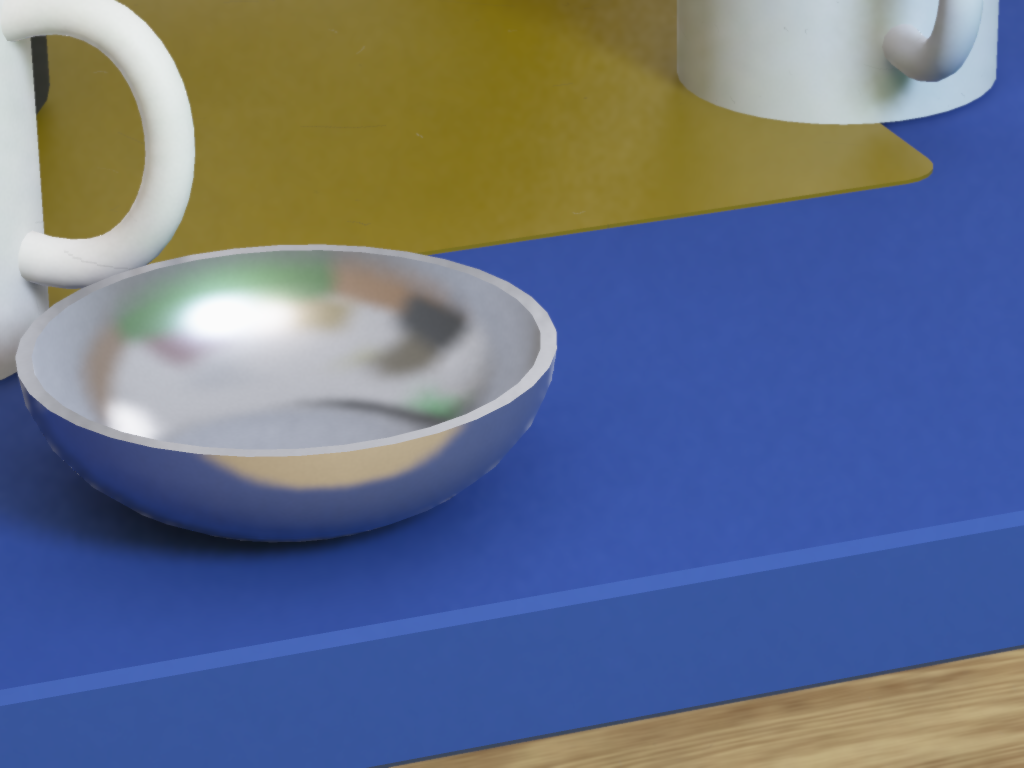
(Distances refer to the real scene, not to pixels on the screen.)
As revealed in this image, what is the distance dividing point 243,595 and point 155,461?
0.030m

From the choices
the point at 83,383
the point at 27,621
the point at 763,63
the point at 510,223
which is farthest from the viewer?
the point at 763,63

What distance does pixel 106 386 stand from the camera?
2.392 feet

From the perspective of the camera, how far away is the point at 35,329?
71.4 cm

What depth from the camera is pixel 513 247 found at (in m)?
0.830

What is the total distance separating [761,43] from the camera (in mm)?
894

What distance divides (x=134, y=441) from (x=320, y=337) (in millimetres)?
89

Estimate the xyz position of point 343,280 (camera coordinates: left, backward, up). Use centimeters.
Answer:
(3.3, -75.0, 2.0)

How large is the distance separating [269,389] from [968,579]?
0.142m

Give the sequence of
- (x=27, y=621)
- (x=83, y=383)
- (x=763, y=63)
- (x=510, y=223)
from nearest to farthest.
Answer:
1. (x=27, y=621)
2. (x=83, y=383)
3. (x=510, y=223)
4. (x=763, y=63)

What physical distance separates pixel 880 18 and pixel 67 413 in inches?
11.04

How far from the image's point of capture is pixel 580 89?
92.2 cm

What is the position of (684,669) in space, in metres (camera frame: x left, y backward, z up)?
(-0.031, -0.690, -0.052)

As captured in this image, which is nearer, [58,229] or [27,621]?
[27,621]

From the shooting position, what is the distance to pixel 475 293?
736mm

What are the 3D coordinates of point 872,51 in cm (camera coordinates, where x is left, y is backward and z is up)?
(-8.4, -88.9, 7.8)

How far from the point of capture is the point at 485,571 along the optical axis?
0.684 metres

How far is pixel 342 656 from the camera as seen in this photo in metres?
0.664

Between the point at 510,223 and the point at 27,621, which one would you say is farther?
the point at 510,223

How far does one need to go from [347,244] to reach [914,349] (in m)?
0.133

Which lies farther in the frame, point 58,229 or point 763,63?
point 763,63

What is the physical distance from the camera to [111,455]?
26.42 inches
